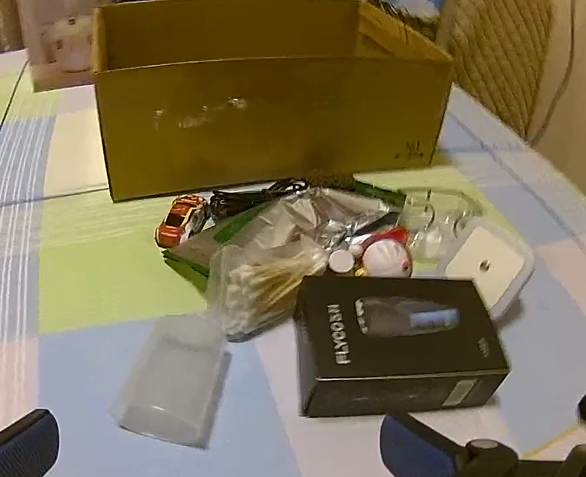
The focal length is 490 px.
distance camera to the surface at (x=253, y=447): 10.6 in.
Euclidean the white square case near (x=488, y=263)–the small red toy car near (x=180, y=217): 9.7 in.
the open cardboard box near (x=266, y=95)/the black carton near (x=398, y=349) closer to camera: The black carton.
depth of the small red toy car near (x=180, y=217): 15.4 in.
depth to the silver foil pouch near (x=332, y=209): 15.6 in.
far object the white square case near (x=488, y=263) vs the surface at (x=302, y=176): The surface at (x=302, y=176).
the surface at (x=435, y=455)-the surface at (x=503, y=90) closer to camera: The surface at (x=435, y=455).
